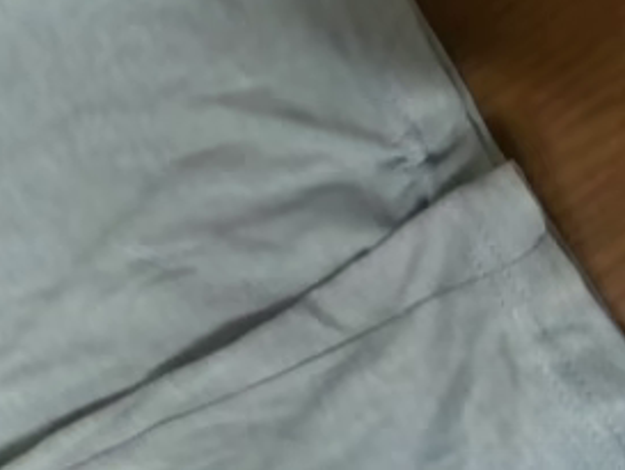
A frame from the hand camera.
depth from camera for the spot at pixel [147, 319]
Use centimeters.
~22.6 centimetres
From the camera, how far is the spot at pixel [504, 10], in centimeters?
~19.7 centimetres
How far does the spot at pixel [147, 319] sit from the spot at pixel [355, 248], in centimeters?
~6.8 centimetres
How far is the spot at pixel [259, 56] from me, looking through this camera, in centimeters?
~21.2 centimetres
Depth of the spot at pixel [85, 365] from the viewer, in centimeters?
~23.2 centimetres
